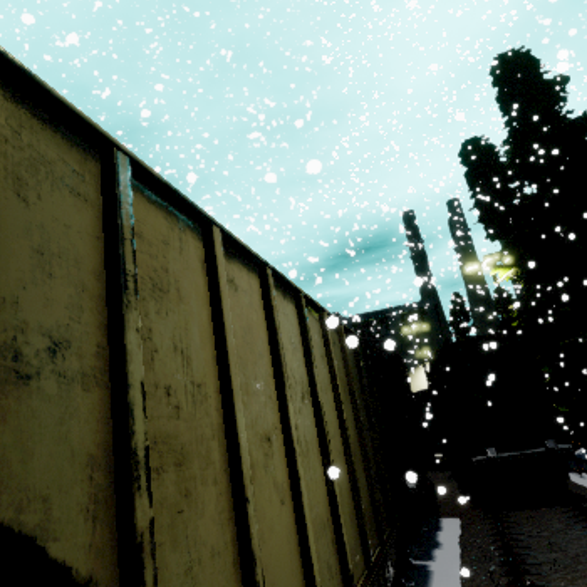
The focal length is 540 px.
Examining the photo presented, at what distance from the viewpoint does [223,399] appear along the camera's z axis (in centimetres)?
327

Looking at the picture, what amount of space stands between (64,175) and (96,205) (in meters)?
0.23

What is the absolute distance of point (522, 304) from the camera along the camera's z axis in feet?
87.2

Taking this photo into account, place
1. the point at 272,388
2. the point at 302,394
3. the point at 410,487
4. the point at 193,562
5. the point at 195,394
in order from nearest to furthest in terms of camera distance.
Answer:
the point at 193,562 → the point at 195,394 → the point at 272,388 → the point at 302,394 → the point at 410,487

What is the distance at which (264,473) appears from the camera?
12.2 feet

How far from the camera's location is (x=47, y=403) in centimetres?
182

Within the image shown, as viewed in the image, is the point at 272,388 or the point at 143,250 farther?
the point at 272,388

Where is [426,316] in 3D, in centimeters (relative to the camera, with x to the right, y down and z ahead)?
(1569, 240, 6569)

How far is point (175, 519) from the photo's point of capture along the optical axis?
98.2 inches

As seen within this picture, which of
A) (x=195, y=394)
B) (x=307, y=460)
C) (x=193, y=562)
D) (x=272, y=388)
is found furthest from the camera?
(x=307, y=460)

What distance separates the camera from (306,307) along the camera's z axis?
20.3 ft

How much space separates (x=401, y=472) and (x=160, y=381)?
970 cm

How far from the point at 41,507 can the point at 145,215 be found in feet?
5.00

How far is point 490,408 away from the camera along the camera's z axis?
18416 millimetres

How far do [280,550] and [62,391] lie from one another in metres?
2.37

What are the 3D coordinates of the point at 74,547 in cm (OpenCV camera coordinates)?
(-73, 83, 183)

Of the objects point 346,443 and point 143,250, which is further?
point 346,443

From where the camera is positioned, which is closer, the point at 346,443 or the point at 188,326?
the point at 188,326

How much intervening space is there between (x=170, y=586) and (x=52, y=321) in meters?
1.25

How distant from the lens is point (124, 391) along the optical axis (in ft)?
7.12

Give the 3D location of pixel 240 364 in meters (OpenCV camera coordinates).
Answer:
(-0.37, 0.47, 3.72)

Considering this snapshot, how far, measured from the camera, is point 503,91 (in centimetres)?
2314

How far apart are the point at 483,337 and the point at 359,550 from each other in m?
14.1
